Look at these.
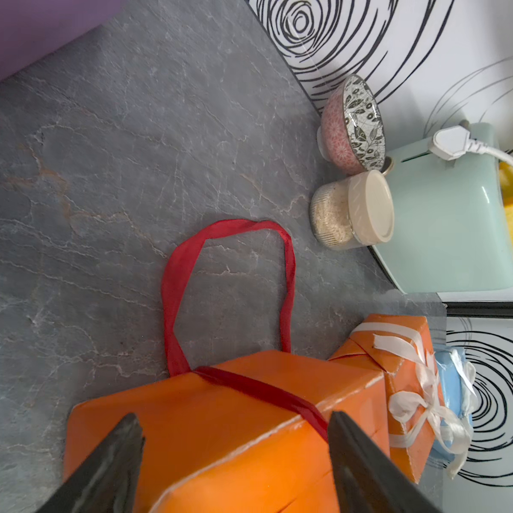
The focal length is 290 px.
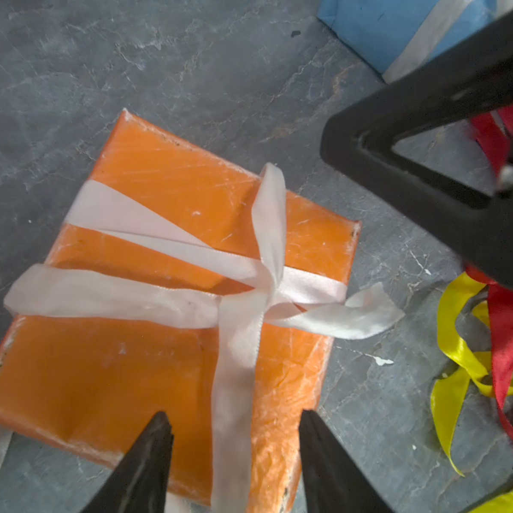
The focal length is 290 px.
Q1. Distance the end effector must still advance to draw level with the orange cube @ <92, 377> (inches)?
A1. 0.7

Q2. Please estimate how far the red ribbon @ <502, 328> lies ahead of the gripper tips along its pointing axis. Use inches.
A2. 4.4

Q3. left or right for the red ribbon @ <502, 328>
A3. right

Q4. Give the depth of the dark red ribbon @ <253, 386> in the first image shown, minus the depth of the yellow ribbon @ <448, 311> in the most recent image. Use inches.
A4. -1.7

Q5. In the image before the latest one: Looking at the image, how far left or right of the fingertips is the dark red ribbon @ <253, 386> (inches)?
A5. 0.5 right

